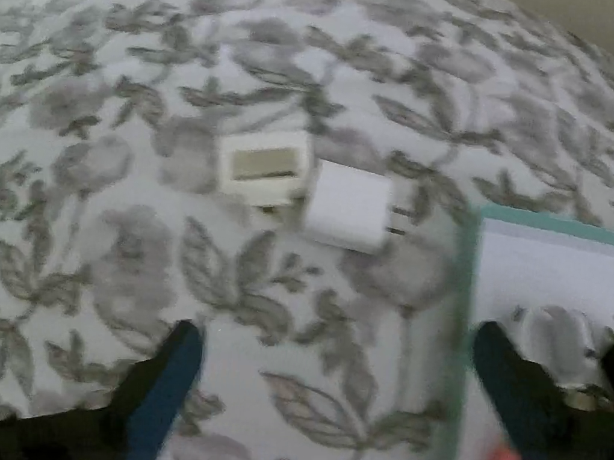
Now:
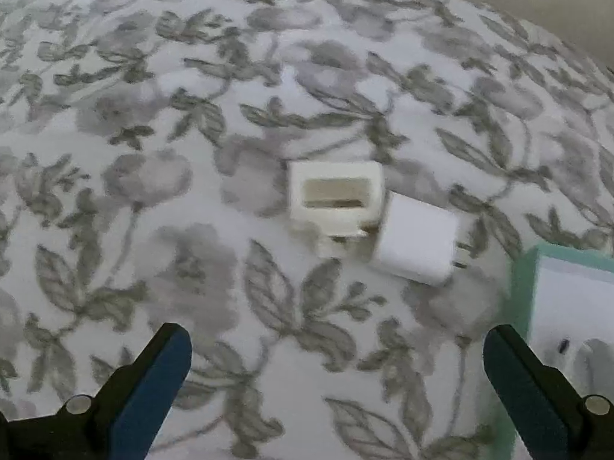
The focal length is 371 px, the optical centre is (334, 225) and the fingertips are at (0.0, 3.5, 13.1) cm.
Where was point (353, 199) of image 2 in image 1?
[286, 170]
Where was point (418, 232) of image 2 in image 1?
[348, 198]
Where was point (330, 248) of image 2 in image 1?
[261, 220]
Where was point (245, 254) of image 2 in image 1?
[181, 231]
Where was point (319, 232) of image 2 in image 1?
[247, 203]
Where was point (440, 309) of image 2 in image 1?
[380, 278]
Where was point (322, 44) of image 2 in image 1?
[261, 22]
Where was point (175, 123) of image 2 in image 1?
[118, 110]
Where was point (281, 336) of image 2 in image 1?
[217, 311]
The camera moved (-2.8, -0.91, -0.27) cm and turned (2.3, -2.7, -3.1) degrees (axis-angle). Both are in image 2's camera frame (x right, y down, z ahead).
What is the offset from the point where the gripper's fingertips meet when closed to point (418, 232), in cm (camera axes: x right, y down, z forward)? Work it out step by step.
In image 1: (348, 198)
Lens distortion: small
Corrected for the turn = (348, 198) rotated by (-2.3, 2.7, 3.1) degrees = (367, 214)
Shift in x = 367 - 418 = -51 px
Pixels from centre = 367 - 334 = 33 px
Depth = (focal length * move right - pixels from centre * move ahead) / shift = (371 * (-2.8) - 33 * (-0.27)) / (-51) = (-1038.8 - (-8.91)) / (-51) = -1029.89 / (-51) = 20.2 cm
Right of the camera = (x - centre x) * depth / focal length = (418 - 334) * 20.2 / 371 = 4.6 cm
Down from the camera = (y - centre y) * depth / focal length = (232 - 225) * 20.2 / 371 = 0.4 cm
From the fingertips = (right, down, depth) - fingertips = (4.6, 0.4, 20.2) - (0.0, 3.5, 13.1) = (4.6, -3.1, 7.1) cm
Between the fingers? no
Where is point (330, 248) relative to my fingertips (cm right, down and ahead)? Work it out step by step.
In image 1: (261, 220)
Lens distortion: small
Corrected for the turn = (261, 220) rotated by (-2.3, 2.7, 3.1) degrees = (279, 231)
Shift in x = 279 - 330 = -51 px
Pixels from centre = 279 - 334 = -55 px
Depth = (focal length * move right - pixels from centre * move ahead) / shift = (371 * (-2.8) - (-55) * (-0.27)) / (-51) = (-1038.8 - 14.85) / (-51) = -1053.65 / (-51) = 20.7 cm
Right of the camera = (x - centre x) * depth / focal length = (330 - 334) * 20.7 / 371 = -0.2 cm
Down from the camera = (y - centre y) * depth / focal length = (248 - 225) * 20.7 / 371 = 1.3 cm
From the fingertips = (right, down, depth) - fingertips = (-0.2, 1.3, 20.7) - (0.0, 3.5, 13.1) = (-0.2, -2.2, 7.6) cm
Between the fingers? no
